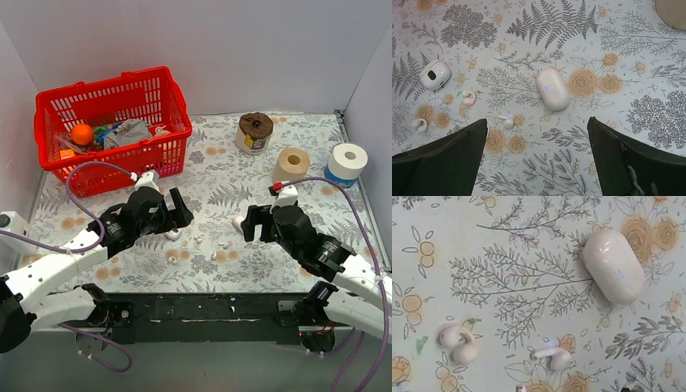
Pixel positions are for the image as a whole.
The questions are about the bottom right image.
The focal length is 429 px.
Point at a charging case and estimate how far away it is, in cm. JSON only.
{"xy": [612, 266], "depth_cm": 33.1}
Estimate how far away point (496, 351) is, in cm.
31.1
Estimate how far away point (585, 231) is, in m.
0.343
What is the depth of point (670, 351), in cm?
41.4
